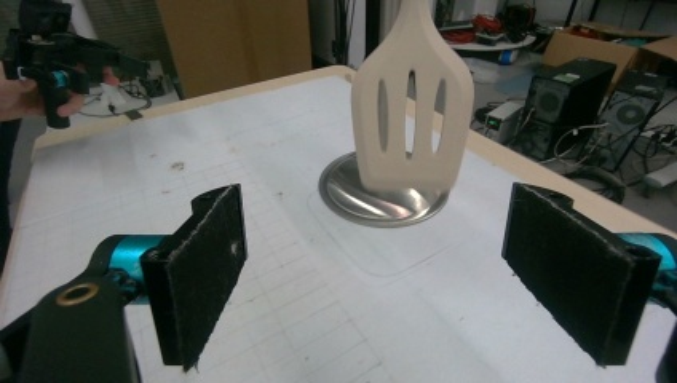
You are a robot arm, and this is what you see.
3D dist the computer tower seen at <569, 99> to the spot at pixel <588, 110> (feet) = 0.7
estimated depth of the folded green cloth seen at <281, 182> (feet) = Not in the image.
